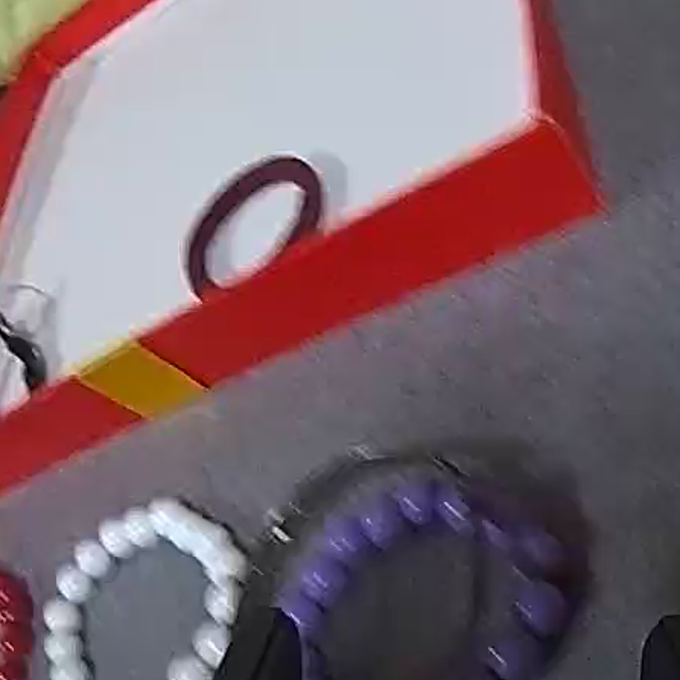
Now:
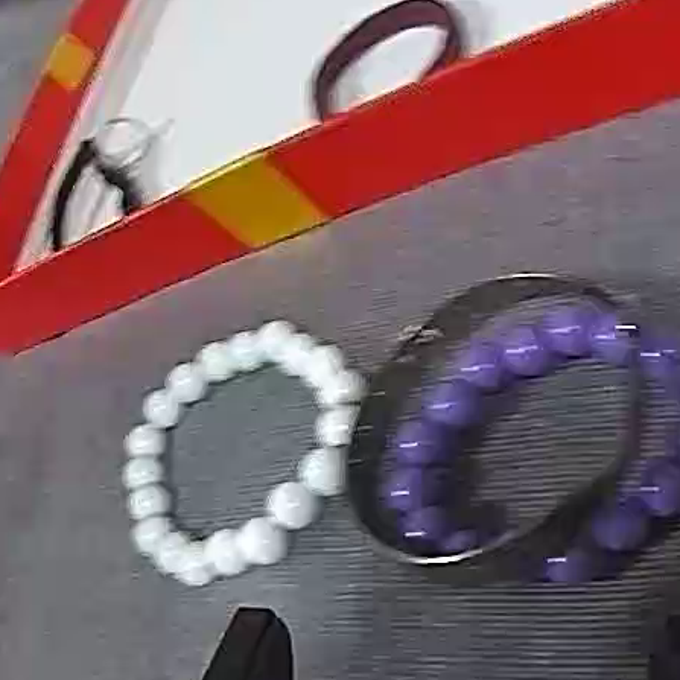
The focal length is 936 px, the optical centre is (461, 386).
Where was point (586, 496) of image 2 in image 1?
[443, 664]
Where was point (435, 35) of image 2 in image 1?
[296, 195]
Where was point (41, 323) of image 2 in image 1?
out of view
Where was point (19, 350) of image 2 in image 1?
out of view
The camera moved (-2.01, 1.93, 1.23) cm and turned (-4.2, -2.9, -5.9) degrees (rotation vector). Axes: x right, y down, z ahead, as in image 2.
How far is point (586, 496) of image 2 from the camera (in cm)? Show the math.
Match in image 1: (443, 664)
Lens distortion: too large to triangulate
Depth by eye ~ 15.5 cm
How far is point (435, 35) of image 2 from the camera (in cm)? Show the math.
Match in image 1: (296, 195)
Lens distortion: too large to triangulate
Depth by eye ~ 24.6 cm
